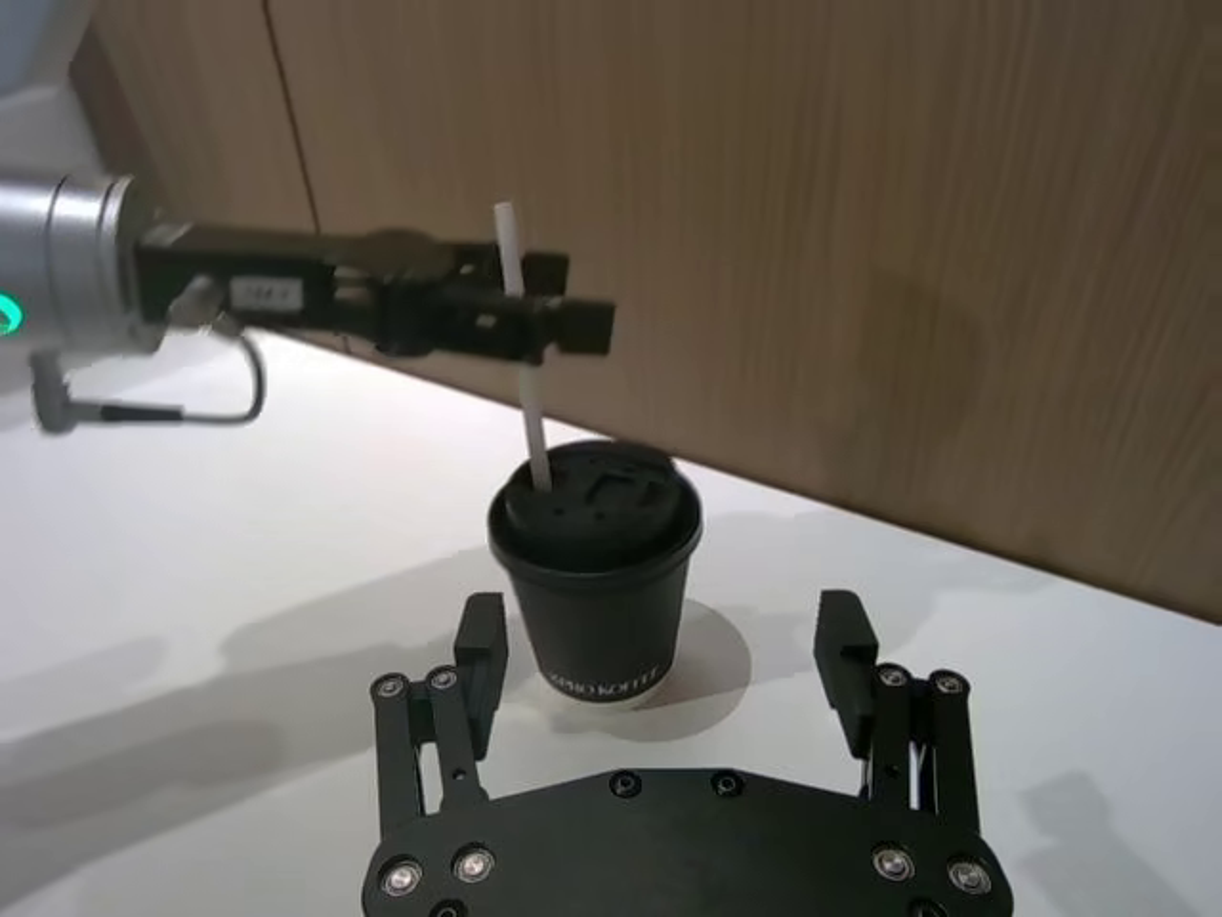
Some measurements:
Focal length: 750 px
The black cup seen at (596, 549) measures 7.1 centimetres across.
Seen from the camera, the black cup seen at (596, 549) lies at a depth of 28.3 centimetres.
The object referred to as the black cup seen at (596, 549) is roughly 11.6 centimetres long.
